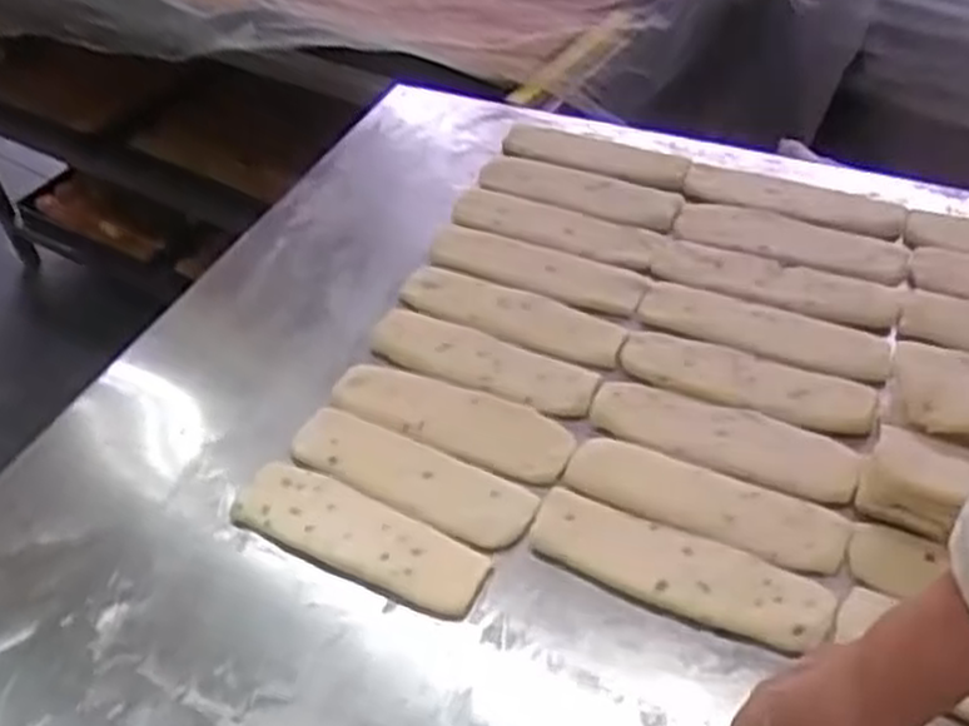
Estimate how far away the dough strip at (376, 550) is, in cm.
66.1
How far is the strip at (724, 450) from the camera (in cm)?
70.1
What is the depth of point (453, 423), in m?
0.722
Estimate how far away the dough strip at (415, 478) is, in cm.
69.1
